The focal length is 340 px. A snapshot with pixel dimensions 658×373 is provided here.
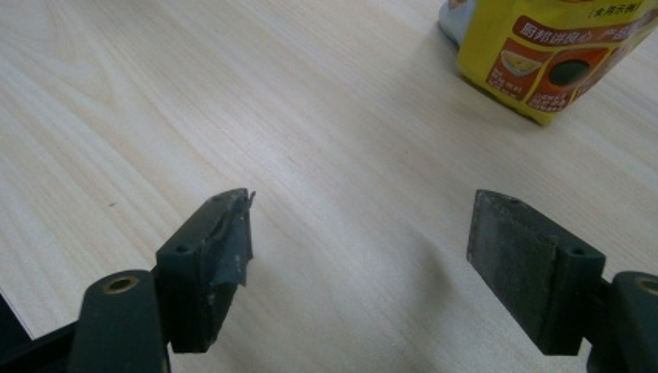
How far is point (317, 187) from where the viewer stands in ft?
0.418

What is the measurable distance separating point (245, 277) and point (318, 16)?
5.09 inches

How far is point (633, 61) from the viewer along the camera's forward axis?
0.169 m

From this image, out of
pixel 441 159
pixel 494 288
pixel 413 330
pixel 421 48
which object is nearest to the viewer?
pixel 494 288

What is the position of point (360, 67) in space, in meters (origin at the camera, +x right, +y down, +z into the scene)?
(0.015, -0.054, 0.154)

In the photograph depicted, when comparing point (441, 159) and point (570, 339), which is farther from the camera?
point (441, 159)

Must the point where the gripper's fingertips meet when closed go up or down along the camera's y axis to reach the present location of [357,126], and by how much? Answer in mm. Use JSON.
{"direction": "up", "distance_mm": 31}

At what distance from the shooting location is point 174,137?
13.2 centimetres

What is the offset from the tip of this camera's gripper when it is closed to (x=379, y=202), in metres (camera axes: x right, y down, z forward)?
(0.010, 0.000, 0.014)

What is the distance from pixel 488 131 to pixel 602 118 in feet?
0.187

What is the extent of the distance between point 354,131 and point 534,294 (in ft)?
0.291

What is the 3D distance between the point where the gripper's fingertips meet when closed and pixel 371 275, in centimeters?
2.5

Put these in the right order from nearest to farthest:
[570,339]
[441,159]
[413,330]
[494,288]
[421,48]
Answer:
[570,339] < [494,288] < [413,330] < [441,159] < [421,48]

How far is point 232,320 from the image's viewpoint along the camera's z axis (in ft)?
0.346

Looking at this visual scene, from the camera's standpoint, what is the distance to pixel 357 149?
13.5cm

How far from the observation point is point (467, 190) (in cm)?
13.1

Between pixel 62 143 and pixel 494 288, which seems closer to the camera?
pixel 494 288

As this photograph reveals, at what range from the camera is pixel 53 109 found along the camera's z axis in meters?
0.133

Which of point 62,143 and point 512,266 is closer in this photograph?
point 512,266

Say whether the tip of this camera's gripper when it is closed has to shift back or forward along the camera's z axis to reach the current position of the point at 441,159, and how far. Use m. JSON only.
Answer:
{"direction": "forward", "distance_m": 0.024}

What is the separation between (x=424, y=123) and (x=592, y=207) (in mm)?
73

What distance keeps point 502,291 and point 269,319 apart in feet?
0.223

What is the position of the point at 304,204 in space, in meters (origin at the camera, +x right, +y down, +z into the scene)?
(-0.009, 0.007, 0.124)

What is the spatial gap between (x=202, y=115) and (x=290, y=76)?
0.136 feet

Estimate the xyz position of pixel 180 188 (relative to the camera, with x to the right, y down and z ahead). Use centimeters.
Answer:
(-5.4, 0.1, 12.3)

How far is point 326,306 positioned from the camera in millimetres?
109

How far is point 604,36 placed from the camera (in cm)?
10.7
